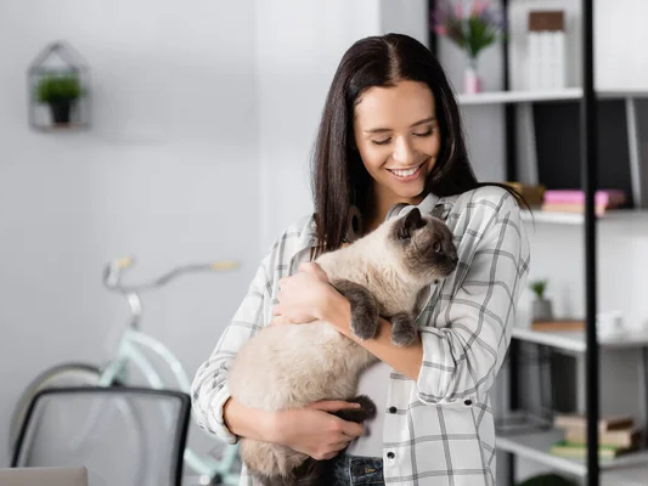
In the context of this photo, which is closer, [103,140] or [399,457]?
[399,457]

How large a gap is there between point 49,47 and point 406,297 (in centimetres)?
295

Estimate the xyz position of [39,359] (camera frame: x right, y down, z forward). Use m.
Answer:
(-1.17, 0.48, 4.14)

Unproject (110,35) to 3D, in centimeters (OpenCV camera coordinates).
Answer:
(-90, -87, 423)

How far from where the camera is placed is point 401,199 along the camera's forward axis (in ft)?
5.68

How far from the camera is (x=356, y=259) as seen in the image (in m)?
1.60

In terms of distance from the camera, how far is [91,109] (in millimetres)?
4234

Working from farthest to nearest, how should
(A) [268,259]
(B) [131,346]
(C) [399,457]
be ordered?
(B) [131,346], (A) [268,259], (C) [399,457]

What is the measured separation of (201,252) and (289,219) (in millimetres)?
451

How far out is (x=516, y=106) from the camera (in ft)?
12.7

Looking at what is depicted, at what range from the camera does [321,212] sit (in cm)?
171

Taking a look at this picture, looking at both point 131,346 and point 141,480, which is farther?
point 131,346

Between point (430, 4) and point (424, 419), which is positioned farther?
point (430, 4)

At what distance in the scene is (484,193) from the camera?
1.55 metres

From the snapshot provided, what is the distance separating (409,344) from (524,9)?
271 cm

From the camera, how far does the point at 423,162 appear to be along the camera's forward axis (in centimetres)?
158

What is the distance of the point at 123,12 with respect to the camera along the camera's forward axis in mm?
4236

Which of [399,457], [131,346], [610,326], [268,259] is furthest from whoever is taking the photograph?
[131,346]

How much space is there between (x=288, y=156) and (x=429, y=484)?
297 cm

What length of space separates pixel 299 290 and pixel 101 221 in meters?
2.89

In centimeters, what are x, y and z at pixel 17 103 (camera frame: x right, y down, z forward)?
(-123, -56, 405)

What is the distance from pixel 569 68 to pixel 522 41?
0.92 feet

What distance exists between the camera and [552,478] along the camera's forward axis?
3502 millimetres
